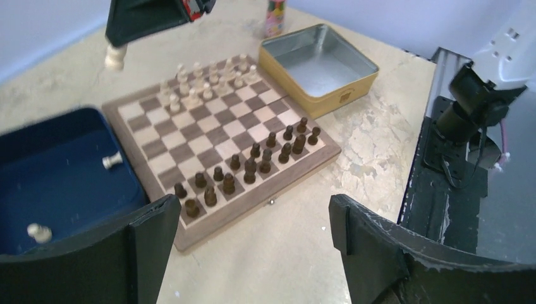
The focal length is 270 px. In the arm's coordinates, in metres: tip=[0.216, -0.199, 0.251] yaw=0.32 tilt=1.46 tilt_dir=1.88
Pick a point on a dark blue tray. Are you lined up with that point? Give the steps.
Dark blue tray: pixel (62, 193)
Going straight down, the gripper lands at: (248, 286)
Error right in the picture ~ -0.268 m
Error up in the picture ~ 0.111 m
Picture right, in the arm's axes = (cos(yaw), sin(yaw)) = (cos(0.32), sin(0.32)) = (0.949, 0.315)
Picture up, in the arm's axes = (-sin(yaw), cos(yaw)) = (-0.315, 0.949)
Move = error right * picture right + error up * picture up = -0.268 * (0.949, 0.315) + 0.111 * (-0.315, 0.949) = (-0.289, 0.021) m
New position = tip + move = (0.216, -0.199) + (-0.289, 0.021) = (-0.073, -0.178) m
Length of the move = sqrt((-0.289)**2 + 0.021**2) = 0.290 m
Lined up (within 0.02 m)? 0.290 >= 0.02, so no
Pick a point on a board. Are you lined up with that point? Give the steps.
Board: pixel (179, 142)
Going straight down, the gripper lands at: (248, 286)
Error right in the picture ~ -0.117 m
Error up in the picture ~ 0.195 m
Picture right, in the arm's axes = (cos(yaw), sin(yaw)) = (cos(0.32), sin(0.32)) = (0.949, 0.315)
Picture up, in the arm's axes = (-sin(yaw), cos(yaw)) = (-0.315, 0.949)
Move = error right * picture right + error up * picture up = -0.117 * (0.949, 0.315) + 0.195 * (-0.315, 0.949) = (-0.172, 0.148) m
New position = tip + move = (0.216, -0.199) + (-0.172, 0.148) = (0.044, -0.051) m
Length of the move = sqrt((-0.172)**2 + 0.148**2) = 0.227 m
Lined up (within 0.02 m)? 0.227 >= 0.02, so no
